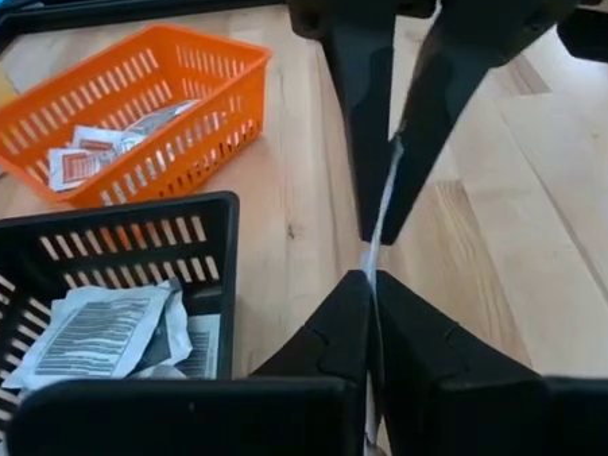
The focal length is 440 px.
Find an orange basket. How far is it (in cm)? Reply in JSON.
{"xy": [131, 105], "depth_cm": 32.1}
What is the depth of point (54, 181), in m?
0.271
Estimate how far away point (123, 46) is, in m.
0.306
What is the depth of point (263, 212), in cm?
26.2
